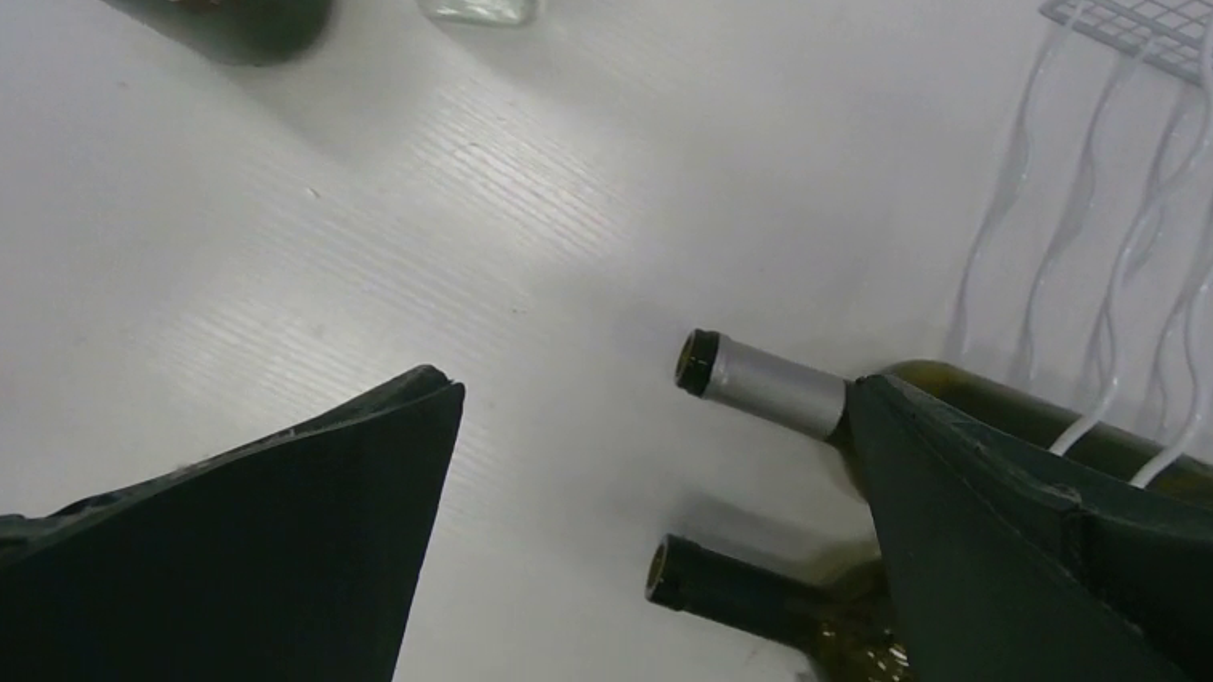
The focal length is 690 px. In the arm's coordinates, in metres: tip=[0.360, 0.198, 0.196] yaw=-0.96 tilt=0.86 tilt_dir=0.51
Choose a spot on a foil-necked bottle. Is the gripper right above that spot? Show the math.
Foil-necked bottle: pixel (773, 388)
Going straight down, the gripper lands at: (614, 326)
Offset right in the picture ~ 0.062 m
Offset up in the picture ~ -0.023 m
Picture right, in the arm's axes = (cos(yaw), sin(yaw)) = (cos(-0.96), sin(-0.96)) = (0.574, -0.819)
Picture up, in the arm's axes = (-sin(yaw), cos(yaw)) = (0.819, 0.574)
Move = offset right * picture right + offset up * picture up = 0.062 * (0.574, -0.819) + (-0.023) * (0.819, 0.574) = (0.017, -0.064) m
Goal = tip + move = (0.360, 0.198) + (0.017, -0.064) = (0.377, 0.134) m
Length of the move = sqrt(0.017**2 + (-0.064)**2) = 0.066 m
Lined up (within 0.02 m)? 0.066 >= 0.02, so no
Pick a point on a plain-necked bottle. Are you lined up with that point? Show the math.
Plain-necked bottle: pixel (741, 591)
Going straight down, the gripper lands at: (614, 326)
Offset right in the picture ~ 0.051 m
Offset up in the picture ~ -0.110 m
Picture right, in the arm's axes = (cos(yaw), sin(yaw)) = (cos(-0.96), sin(-0.96)) = (0.574, -0.819)
Picture up, in the arm's axes = (-sin(yaw), cos(yaw)) = (0.819, 0.574)
Move = offset right * picture right + offset up * picture up = 0.051 * (0.574, -0.819) + (-0.110) * (0.819, 0.574) = (-0.061, -0.105) m
Goal = tip + move = (0.360, 0.198) + (-0.061, -0.105) = (0.299, 0.093) m
Length of the move = sqrt((-0.061)**2 + (-0.105)**2) = 0.121 m
Lined up (within 0.02 m)? 0.121 >= 0.02, so no
